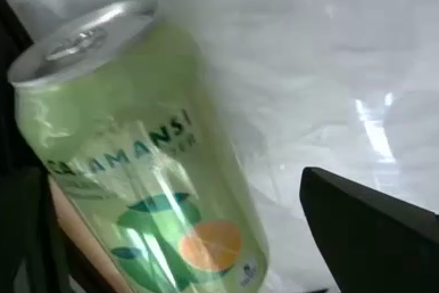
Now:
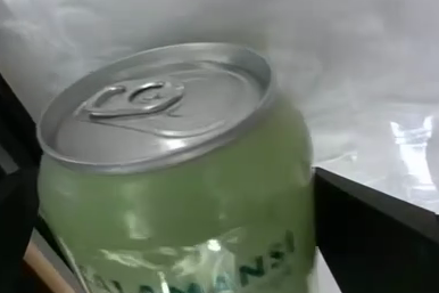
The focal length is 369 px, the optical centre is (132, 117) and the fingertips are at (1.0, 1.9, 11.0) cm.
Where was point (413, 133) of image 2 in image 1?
[377, 111]
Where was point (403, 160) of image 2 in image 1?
[367, 135]
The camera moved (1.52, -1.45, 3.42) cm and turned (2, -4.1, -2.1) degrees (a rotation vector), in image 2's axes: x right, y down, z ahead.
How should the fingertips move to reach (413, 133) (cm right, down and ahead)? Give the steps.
Match in image 1: (377, 111)
Lens distortion: small
With the camera's turn undone = (377, 111) rotated by (-2, 4.1, 2.1) degrees = (417, 134)
Shift in x = 417 - 413 = 4 px, too small to triangulate
Depth ≈ 11.8 cm
Right of the camera = (x - centre x) * depth / focal length = (413 - 132) * 11.8 / 369 = 9.0 cm
Down from the camera = (y - centre y) * depth / focal length = (133 - 117) * 11.8 / 369 = 0.5 cm
From the fingertips = (right, down, depth) - fingertips = (9.0, 0.5, 11.8) - (1.0, 1.9, 11.0) = (8.0, -1.4, 0.8) cm
Between the fingers? no
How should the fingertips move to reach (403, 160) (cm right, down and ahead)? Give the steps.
Match in image 1: (367, 135)
Lens distortion: small
With the camera's turn undone = (367, 135) rotated by (-2, 4.1, 2.1) degrees = (406, 159)
Shift in x = 406 - 403 = 3 px, too small to triangulate
Depth ≈ 12.4 cm
Right of the camera = (x - centre x) * depth / focal length = (403 - 132) * 12.4 / 369 = 9.1 cm
Down from the camera = (y - centre y) * depth / focal length = (160 - 117) * 12.4 / 369 = 1.4 cm
From the fingertips = (right, down, depth) - fingertips = (9.1, 1.4, 12.4) - (1.0, 1.9, 11.0) = (8.1, -0.5, 1.4) cm
Between the fingers? no
